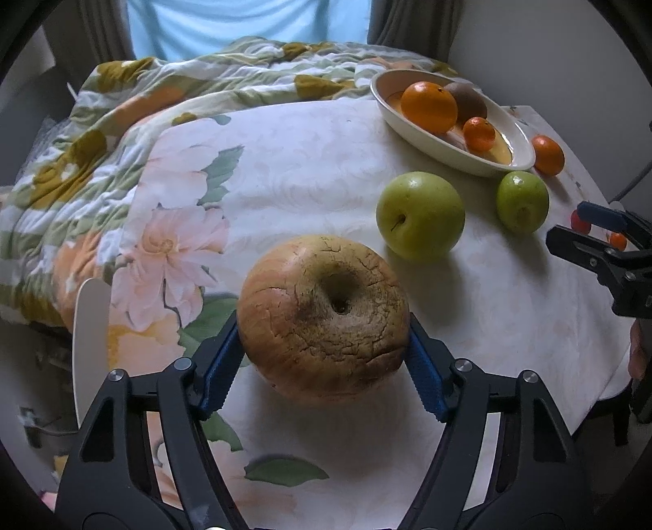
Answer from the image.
Need to know how much deeper the point at (230, 139) is than the point at (399, 325).
1. 0.226 m
2. 0.126 m

2

The point at (238, 435) is how far from the camera?
1. 0.101 m
2. 0.165 m

1

Let me know the depth of the point at (339, 127).
1. 0.429 m
2. 0.225 m

2

In this picture, how far from the camera is the point at (515, 338)?
1. 0.068 m
2. 0.129 m

2

Can you measure the point at (424, 386) to the point at (399, 325)?
1. 0.025 m
2. 0.008 m
3. 0.004 m
4. 0.014 m

1

Please compute the straight-line distance between the point at (230, 139) and the point at (215, 447).
1. 0.134 m
2. 0.246 m

2

Is the point at (424, 386) more in the foreground than the point at (215, 447)?
1. No
2. Yes

2

